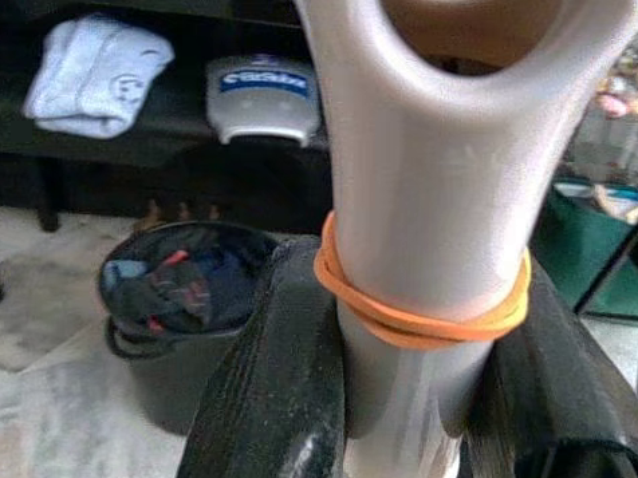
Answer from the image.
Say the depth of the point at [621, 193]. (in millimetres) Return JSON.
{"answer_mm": 1230}
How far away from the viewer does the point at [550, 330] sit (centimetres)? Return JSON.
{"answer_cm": 6.6}
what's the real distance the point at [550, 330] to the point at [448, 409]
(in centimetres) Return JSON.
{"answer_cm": 1.8}
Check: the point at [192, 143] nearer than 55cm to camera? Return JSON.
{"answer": false}
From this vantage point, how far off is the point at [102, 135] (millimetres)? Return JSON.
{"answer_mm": 818}
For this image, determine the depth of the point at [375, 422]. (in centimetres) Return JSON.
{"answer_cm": 7.7}
